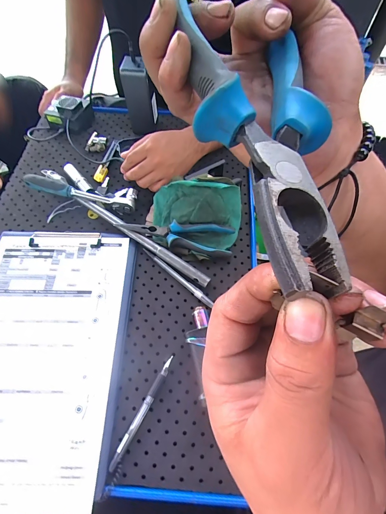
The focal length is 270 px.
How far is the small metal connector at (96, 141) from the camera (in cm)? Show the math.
Edges: (96, 132), (86, 151)
Physical span parallel to the image plane: about 4.5 cm
Apparent span = sqrt((96 - 86)^2 + (151 - 132)^2) = 21 px
Depth = focal length * physical span / apparent span = 270 * 4.5 / 21 = 57.9 cm
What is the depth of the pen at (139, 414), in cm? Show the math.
Edges: (173, 355), (109, 472)
Physical span parallel to the image plane: about 16.7 cm
Apparent span = sqrt((173 - 109)^2 + (472 - 355)^2) = 133 px
Depth = focal length * physical span / apparent span = 270 * 16.7 / 133 = 33.9 cm
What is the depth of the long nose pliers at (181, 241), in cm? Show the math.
Edges: (120, 225), (235, 232)
Physical span parallel to the image plane: about 18.7 cm
Apparent span = sqrt((235 - 120)^2 + (232 - 225)^2) = 115 px
Depth = focal length * physical span / apparent span = 270 * 18.7 / 115 = 43.9 cm
